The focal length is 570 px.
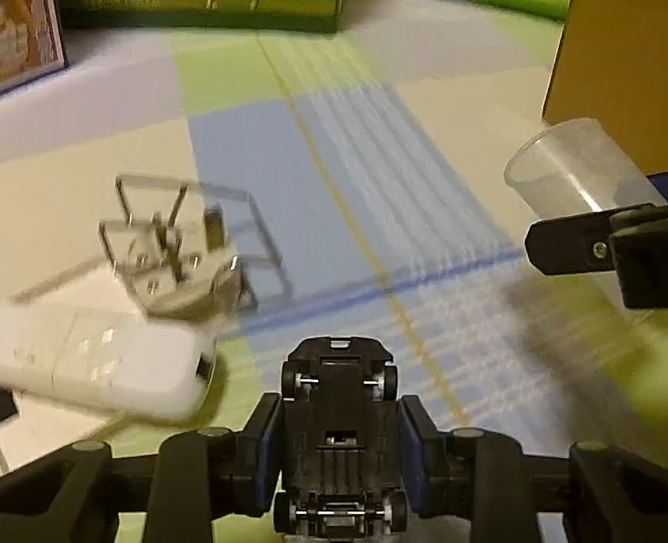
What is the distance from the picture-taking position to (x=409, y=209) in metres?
0.31

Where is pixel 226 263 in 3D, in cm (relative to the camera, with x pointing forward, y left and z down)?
(24.4, 4.6, -0.4)

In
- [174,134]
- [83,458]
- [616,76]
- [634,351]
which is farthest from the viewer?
[174,134]

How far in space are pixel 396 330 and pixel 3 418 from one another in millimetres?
177

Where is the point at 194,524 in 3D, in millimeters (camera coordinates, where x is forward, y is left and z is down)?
(72, 19, 35)

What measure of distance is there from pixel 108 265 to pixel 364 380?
17.2cm

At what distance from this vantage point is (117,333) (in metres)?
0.22

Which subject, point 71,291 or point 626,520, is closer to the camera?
point 626,520

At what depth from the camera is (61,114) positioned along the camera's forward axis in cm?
35.8

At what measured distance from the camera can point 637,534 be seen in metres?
0.06

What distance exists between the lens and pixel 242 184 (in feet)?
1.03

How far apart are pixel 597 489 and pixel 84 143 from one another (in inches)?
13.62

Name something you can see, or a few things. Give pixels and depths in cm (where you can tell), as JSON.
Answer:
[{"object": "toy car", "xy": [339, 427], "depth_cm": 14.4}, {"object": "clear plastic cup", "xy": [569, 165]}]

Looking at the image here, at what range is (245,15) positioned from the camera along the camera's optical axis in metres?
0.43

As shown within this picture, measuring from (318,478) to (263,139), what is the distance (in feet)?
0.82

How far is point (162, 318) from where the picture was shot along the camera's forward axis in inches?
9.48

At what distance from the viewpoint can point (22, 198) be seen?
299mm

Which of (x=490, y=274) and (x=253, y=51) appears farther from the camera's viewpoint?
(x=253, y=51)
